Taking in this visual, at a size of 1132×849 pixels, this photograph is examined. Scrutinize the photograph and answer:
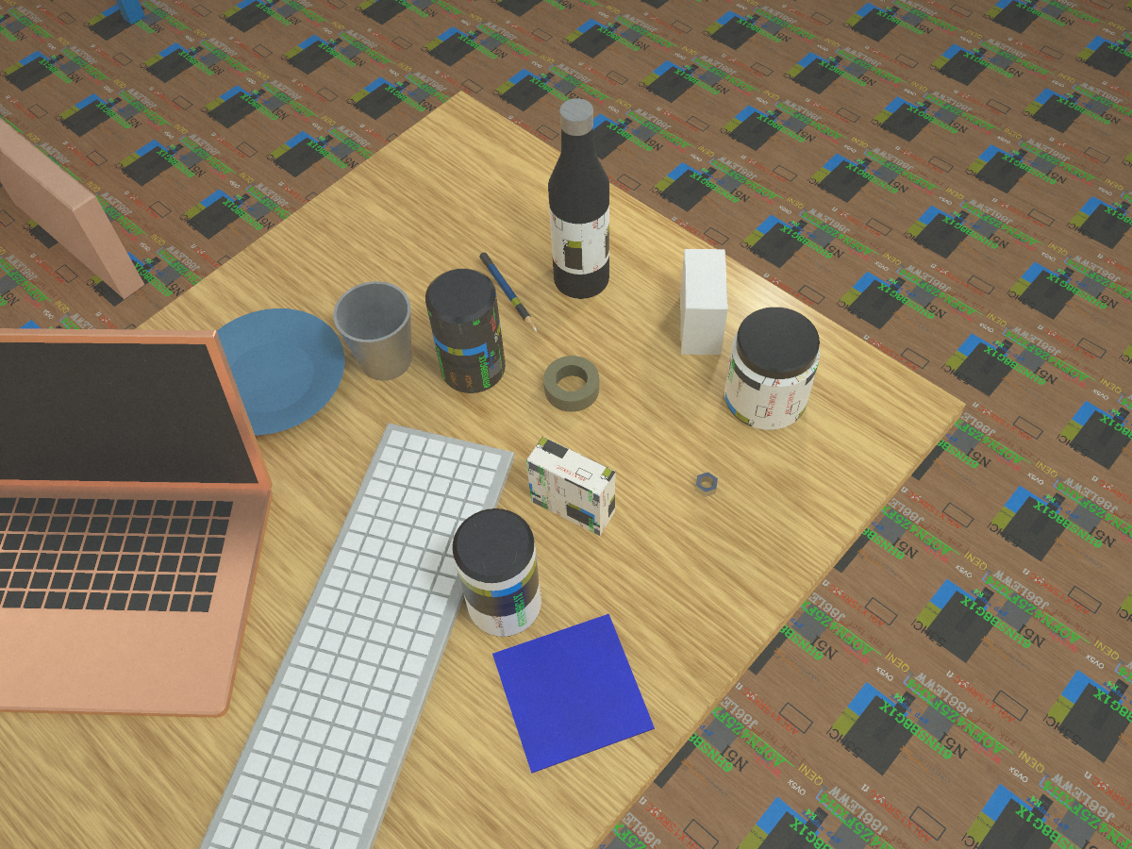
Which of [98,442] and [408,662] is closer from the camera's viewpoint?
[408,662]

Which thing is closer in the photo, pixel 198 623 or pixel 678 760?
pixel 198 623

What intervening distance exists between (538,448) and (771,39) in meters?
1.945

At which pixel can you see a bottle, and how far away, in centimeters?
(579, 208), 103.9 centimeters

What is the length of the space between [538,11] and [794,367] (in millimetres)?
1967

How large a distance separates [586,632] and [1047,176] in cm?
184.4

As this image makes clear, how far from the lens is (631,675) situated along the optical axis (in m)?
0.927

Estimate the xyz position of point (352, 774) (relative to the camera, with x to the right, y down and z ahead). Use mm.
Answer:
(-173, 282, 876)

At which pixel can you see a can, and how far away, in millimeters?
[466, 329], 1002 millimeters

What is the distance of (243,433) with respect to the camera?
967 millimetres

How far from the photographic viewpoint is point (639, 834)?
5.321 ft

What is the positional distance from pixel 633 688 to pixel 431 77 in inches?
77.49

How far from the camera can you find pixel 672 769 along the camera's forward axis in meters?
1.672

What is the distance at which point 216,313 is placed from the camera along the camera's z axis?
1.160m

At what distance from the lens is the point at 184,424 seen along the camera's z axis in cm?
96.0

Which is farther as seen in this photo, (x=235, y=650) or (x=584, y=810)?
(x=235, y=650)

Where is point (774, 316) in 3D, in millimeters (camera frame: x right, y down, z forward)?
(194, -100, 1008)

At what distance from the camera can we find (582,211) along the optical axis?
1.044 meters

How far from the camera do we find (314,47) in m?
2.622
